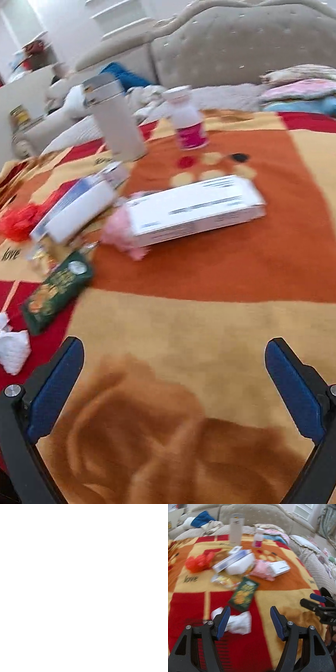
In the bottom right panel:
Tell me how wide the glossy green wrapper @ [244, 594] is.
48 mm
